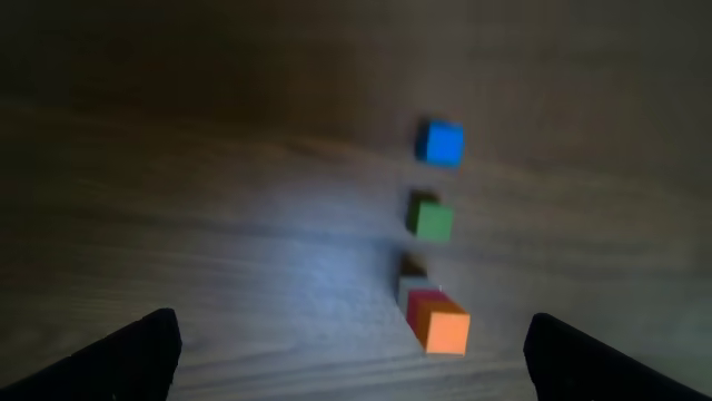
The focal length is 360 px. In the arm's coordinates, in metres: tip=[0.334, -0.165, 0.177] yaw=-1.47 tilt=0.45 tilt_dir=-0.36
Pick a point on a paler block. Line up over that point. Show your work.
Paler block: at (408, 286)
Going straight down, the gripper lands at: (312, 232)
Error right in the image ≈ 0.071 m
Error up in the image ≈ -0.039 m
Image right, in the arm's axes = (cos(yaw), sin(yaw)) = (cos(-1.47), sin(-1.47)) = (0.101, -0.995)
Image up, in the arm's axes = (-sin(yaw), cos(yaw)) = (0.995, 0.101)
Move = error right · image right + error up · image up = 0.071 · (0.101, -0.995) + (-0.039) · (0.995, 0.101) = (-0.032, -0.075) m
Target = tip + move = (0.334, -0.165) + (-0.032, -0.075) = (0.302, -0.240) m
Length of the move = √((-0.032)² + (-0.075)²) = 0.082 m
Lined up to begin with (within 0.02 m)? 0.082 ≥ 0.02, so no
